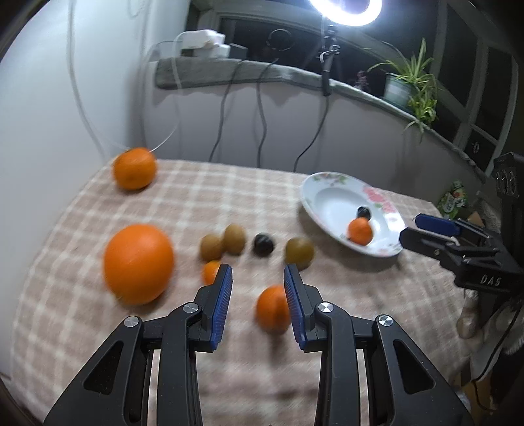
Which way the potted plant at pixel (x=399, y=90) moves to reach the dark fruit at pixel (x=262, y=243), left or right in the image: left.
The vertical direction in the picture that takes the potted plant at pixel (x=399, y=90) to the dark fruit at pixel (x=262, y=243) is down.
Sliding the white floral plate at pixel (x=331, y=197) over to the potted plant at pixel (x=399, y=90) would move it in the image in this vertical direction: up.
Pushing the dark fruit at pixel (x=262, y=243) to the white floral plate at pixel (x=331, y=197) moves it, in depth from the camera, farther
the depth move for the dark fruit at pixel (x=262, y=243) to reach the potted plant at pixel (x=399, y=90), relative to the camera, is farther
